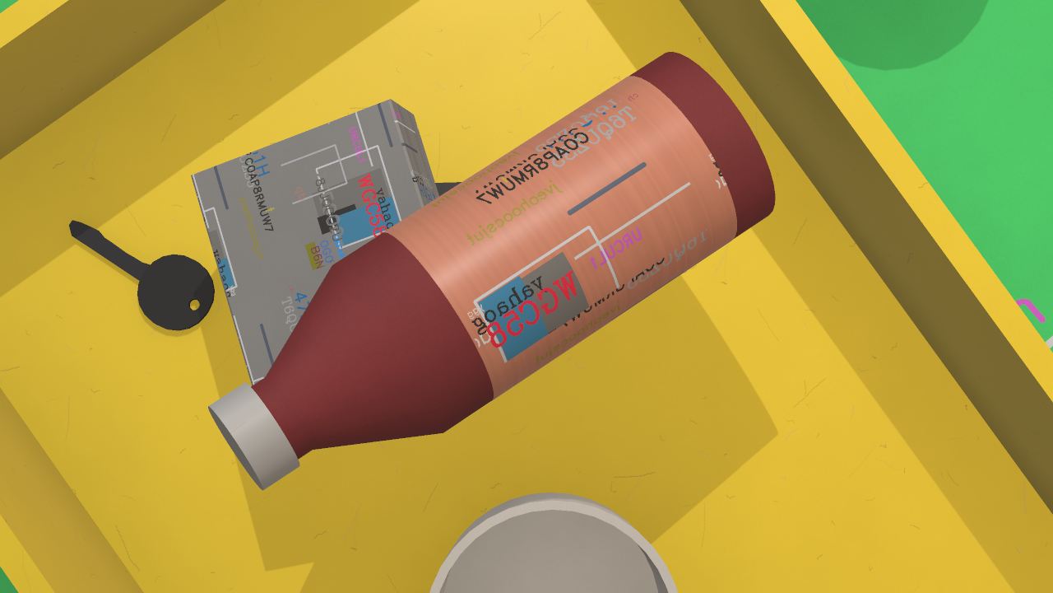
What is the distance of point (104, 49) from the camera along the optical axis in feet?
2.433

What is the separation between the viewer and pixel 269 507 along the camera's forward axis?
774mm

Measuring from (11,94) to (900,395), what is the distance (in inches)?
12.96

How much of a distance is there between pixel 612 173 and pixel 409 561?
19.7 cm

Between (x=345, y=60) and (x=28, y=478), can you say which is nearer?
(x=28, y=478)

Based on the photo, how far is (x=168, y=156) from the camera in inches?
30.79

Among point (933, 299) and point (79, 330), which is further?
point (79, 330)

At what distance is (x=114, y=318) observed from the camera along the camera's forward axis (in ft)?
2.554

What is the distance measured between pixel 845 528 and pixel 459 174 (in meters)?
0.189

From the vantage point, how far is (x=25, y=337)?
2.553 feet

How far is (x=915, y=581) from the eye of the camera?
77.3cm

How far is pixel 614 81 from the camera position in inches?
30.85

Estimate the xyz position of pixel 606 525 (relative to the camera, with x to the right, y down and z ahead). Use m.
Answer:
(0.029, 0.082, 0.770)

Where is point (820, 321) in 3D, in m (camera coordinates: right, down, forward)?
(0.106, 0.009, 0.778)

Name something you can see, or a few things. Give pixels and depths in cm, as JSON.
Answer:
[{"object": "bottle", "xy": [507, 270], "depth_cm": 63.2}]

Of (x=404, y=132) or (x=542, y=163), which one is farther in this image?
(x=404, y=132)

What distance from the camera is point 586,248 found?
0.639m

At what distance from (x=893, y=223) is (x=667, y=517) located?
0.144 meters
